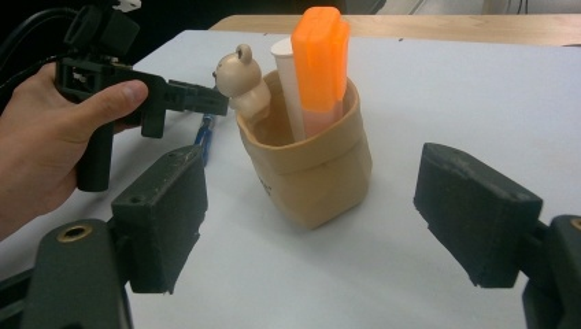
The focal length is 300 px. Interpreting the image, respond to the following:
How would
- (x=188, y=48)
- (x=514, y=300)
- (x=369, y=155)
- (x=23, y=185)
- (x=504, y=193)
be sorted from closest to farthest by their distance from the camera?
1. (x=504, y=193)
2. (x=514, y=300)
3. (x=369, y=155)
4. (x=23, y=185)
5. (x=188, y=48)

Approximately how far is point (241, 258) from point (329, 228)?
6.0cm

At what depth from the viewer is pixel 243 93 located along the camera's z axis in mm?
166

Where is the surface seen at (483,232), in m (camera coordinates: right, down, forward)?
(0.049, 0.017, 0.075)

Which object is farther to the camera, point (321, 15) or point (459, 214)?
point (321, 15)

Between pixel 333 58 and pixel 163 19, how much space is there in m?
0.873

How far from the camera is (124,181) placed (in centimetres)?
28.2

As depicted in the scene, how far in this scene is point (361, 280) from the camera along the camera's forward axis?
164 mm

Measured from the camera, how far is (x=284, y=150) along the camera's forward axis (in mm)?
140

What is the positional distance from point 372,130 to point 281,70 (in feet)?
0.351

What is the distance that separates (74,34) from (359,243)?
24.2 centimetres

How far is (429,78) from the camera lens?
26.7cm

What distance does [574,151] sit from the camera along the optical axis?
0.183 m

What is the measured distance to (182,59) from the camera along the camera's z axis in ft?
1.481

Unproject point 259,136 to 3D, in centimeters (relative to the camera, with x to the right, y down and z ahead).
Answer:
(-1.9, -1.7, 18.4)

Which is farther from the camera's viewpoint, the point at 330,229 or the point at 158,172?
the point at 330,229

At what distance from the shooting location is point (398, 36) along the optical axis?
14.65 inches

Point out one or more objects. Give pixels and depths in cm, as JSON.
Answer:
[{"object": "white tube", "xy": [285, 76], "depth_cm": 16.6}, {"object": "orange marker", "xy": [318, 62], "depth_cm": 11.5}, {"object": "tan paper cup", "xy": [322, 178], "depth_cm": 15.8}]
